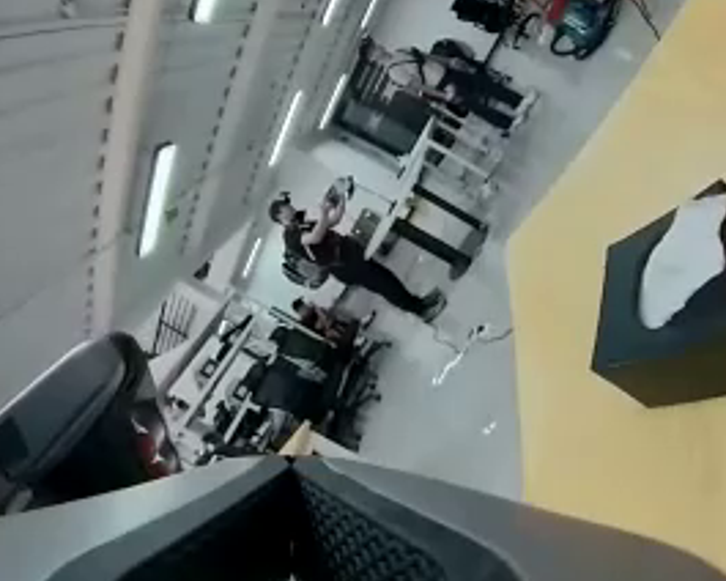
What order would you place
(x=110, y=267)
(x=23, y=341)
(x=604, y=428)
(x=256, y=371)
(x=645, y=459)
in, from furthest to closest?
1. (x=256, y=371)
2. (x=110, y=267)
3. (x=23, y=341)
4. (x=604, y=428)
5. (x=645, y=459)

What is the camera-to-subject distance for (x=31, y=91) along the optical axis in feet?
5.373

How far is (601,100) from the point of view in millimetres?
2311

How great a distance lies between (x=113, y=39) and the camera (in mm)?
2017

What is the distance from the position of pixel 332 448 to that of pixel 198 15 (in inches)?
102.80

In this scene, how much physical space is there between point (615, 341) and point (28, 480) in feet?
1.144

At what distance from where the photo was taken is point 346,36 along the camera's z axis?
14.753 feet

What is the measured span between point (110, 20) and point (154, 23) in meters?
0.278

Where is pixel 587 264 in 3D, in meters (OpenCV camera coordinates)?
(0.267, -0.027, 0.476)

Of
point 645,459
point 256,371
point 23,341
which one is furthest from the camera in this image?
point 256,371

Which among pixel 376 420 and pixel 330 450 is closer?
pixel 330 450

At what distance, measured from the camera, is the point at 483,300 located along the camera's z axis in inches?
106.87

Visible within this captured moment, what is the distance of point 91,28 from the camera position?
1789 millimetres

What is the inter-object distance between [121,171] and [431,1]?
4.196 m

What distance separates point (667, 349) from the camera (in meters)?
0.234

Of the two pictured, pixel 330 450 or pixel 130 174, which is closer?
pixel 330 450

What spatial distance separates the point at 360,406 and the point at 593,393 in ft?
12.079

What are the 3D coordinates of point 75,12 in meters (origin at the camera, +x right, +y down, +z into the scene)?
(-1.505, -1.491, 1.604)

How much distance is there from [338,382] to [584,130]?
299.7cm

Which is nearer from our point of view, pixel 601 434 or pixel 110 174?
pixel 601 434

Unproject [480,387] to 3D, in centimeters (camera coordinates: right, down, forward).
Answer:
(62.3, 51.2, 219.3)

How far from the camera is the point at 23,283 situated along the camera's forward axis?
93.90 inches

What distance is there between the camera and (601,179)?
0.523 meters
